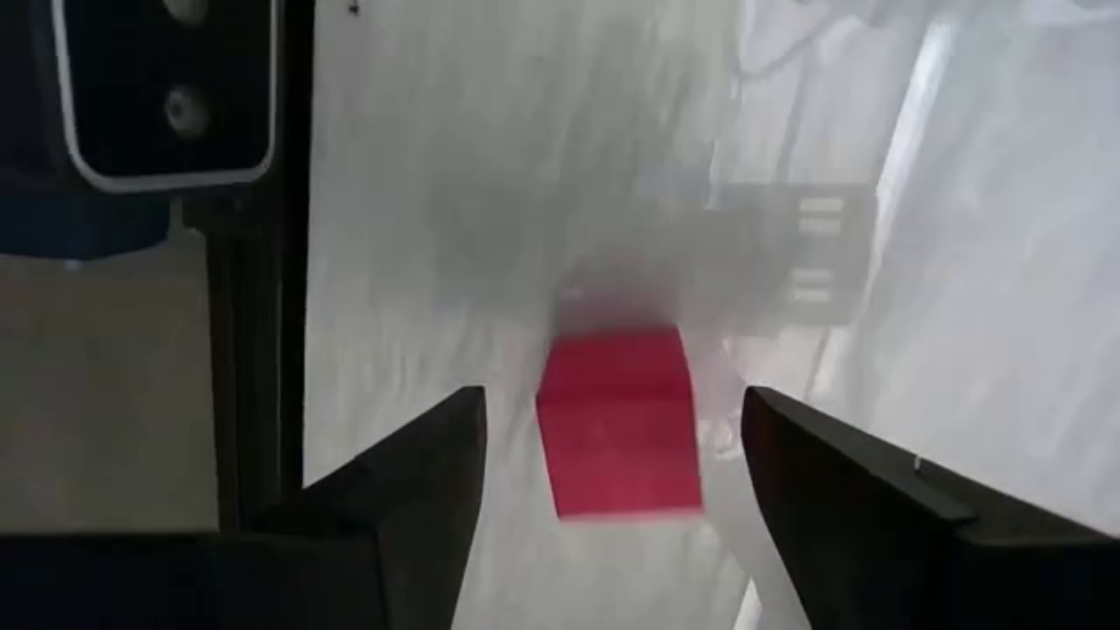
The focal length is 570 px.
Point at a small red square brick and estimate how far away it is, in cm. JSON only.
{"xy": [616, 420], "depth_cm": 10.8}
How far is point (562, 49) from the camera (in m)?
0.116
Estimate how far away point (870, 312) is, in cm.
12.7
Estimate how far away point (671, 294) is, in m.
0.131
